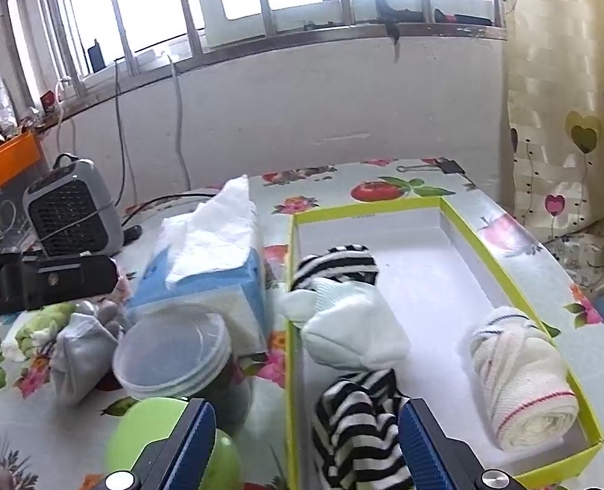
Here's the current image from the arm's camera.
Estimate depth: the surface at (525, 482).

It's about 119mm away.

Estimate the distance that separates the surface at (525, 482) and the surface at (572, 72).

About 614mm, straight-line.

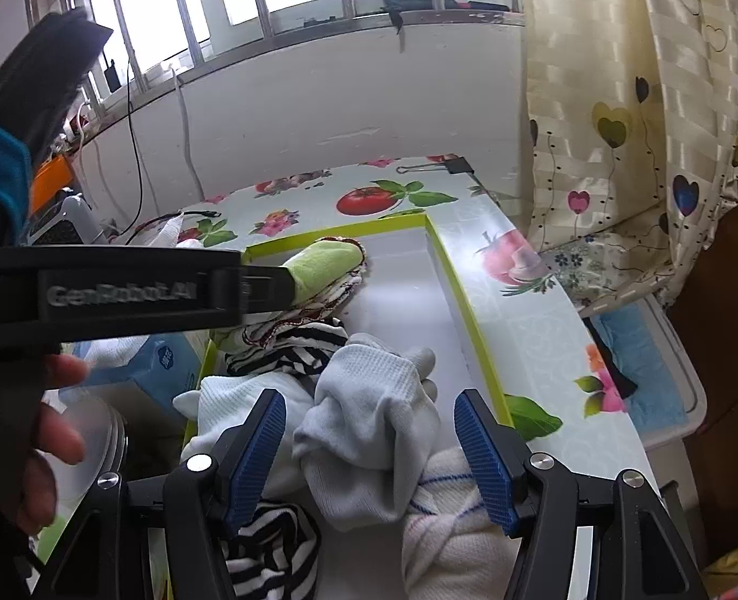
Estimate depth: the surface at (100, 227).

It's about 309mm away.

Estimate the distance that separates the surface at (405, 68) and the surface at (100, 227).

About 498mm, straight-line.

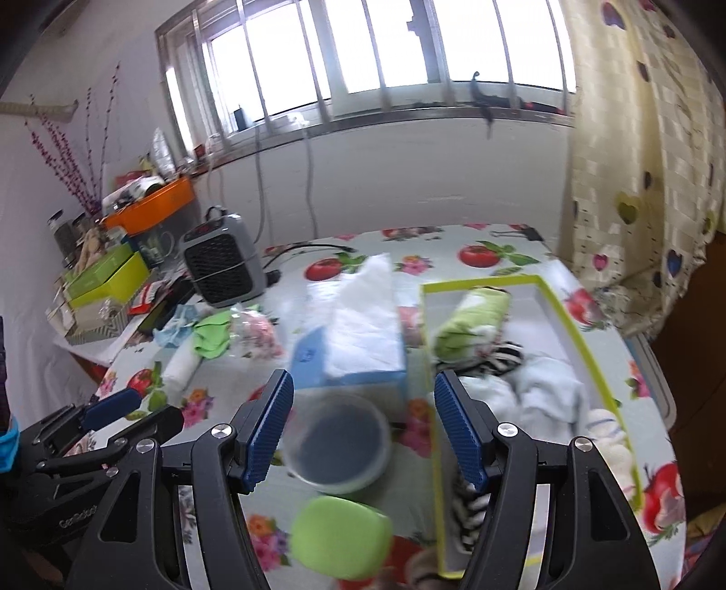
Estimate depth: the surface at (413, 180).

It's about 561mm away.

Estimate the distance that separates the surface at (214, 390) and the surface at (218, 402).

About 22mm, straight-line.

